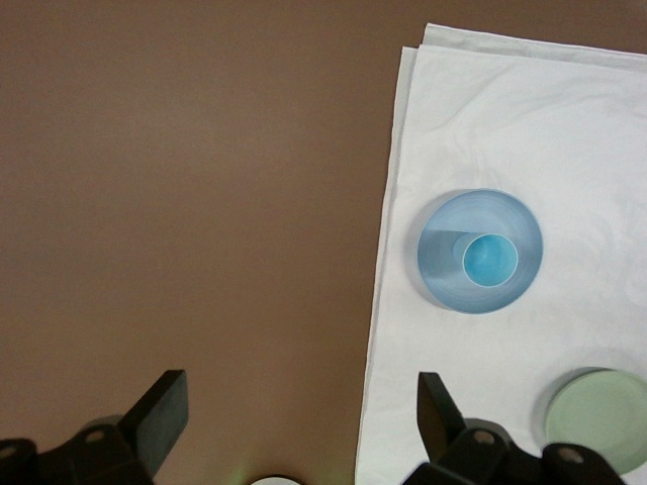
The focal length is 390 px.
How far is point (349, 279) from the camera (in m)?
0.638
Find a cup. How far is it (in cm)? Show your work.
Location: (486, 257)
Edge pixels: (485, 233), (485, 286)
Apparent size = 286 - 233 = 53 px
Actual size ~ 7.7 cm
Depth = focal length * actual size / apparent size = 390 * 7.7 / 53 = 56.7 cm
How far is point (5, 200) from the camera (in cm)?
62.0
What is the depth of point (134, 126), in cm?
60.3
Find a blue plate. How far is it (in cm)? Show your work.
Location: (483, 209)
Edge pixels: (418, 251), (542, 251)
Apparent size = 542 - 418 = 124 px
Actual size ~ 19.9 cm
Depth = focal length * actual size / apparent size = 390 * 19.9 / 124 = 62.6 cm
